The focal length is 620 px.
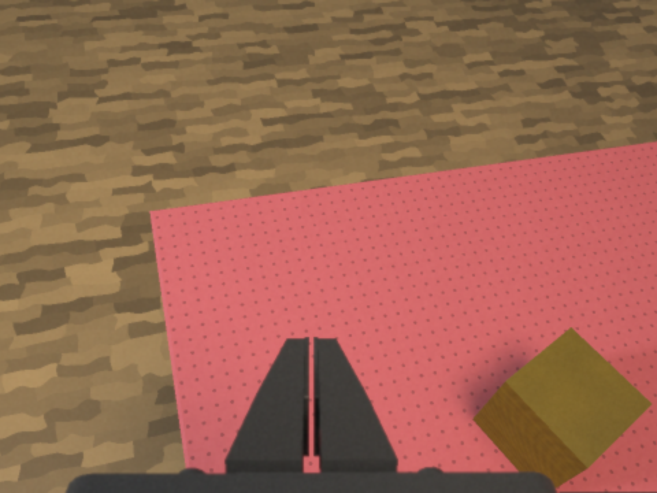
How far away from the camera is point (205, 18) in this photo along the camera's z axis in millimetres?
1763

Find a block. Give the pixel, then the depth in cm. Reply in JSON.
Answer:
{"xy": [561, 410], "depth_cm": 30.2}

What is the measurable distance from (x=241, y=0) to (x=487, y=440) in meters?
1.74

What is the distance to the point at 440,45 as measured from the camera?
1.81m

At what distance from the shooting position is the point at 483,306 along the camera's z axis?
0.40 metres

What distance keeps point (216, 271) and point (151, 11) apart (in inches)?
62.59

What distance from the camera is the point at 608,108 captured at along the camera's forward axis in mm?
1729

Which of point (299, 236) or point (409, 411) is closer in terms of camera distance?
point (409, 411)

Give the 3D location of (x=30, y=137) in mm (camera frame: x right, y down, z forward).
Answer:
(-697, -255, 1431)

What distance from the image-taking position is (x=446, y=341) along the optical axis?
378 mm

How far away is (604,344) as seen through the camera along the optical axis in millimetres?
390

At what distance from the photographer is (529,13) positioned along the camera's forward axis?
6.434 ft

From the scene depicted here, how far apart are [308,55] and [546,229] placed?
1397 millimetres

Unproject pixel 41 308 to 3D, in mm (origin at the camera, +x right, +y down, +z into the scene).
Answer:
(-556, 121, 1185)

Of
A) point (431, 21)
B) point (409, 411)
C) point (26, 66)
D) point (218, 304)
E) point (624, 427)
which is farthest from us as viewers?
point (431, 21)

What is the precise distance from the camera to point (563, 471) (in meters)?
0.30

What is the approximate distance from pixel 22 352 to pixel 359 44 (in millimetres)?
1201

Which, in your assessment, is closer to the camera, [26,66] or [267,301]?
[267,301]
